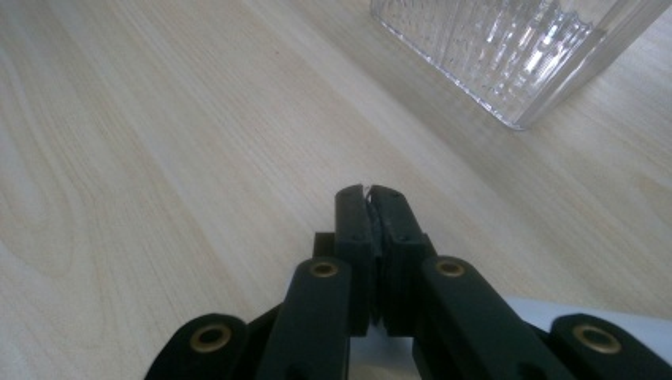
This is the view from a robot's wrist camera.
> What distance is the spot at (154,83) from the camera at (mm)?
approximately 159 mm
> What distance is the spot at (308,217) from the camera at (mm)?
approximately 132 mm
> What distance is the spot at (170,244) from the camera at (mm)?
approximately 127 mm
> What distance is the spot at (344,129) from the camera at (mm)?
approximately 149 mm
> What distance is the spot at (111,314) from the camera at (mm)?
approximately 117 mm
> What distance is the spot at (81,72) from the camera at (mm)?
approximately 162 mm
